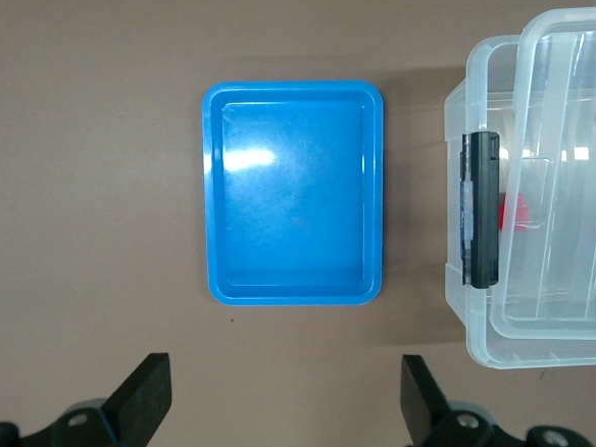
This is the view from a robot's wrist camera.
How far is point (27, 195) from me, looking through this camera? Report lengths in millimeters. Looks like 628 millimeters.
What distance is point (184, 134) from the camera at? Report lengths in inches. Maybe 24.1 inches.
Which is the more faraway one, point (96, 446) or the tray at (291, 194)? Looks like the tray at (291, 194).
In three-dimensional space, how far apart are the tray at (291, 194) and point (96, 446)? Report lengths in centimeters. Just about 53.1 centimeters.
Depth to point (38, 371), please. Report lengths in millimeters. I'd estimate 656 millimeters.
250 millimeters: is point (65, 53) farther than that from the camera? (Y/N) Y
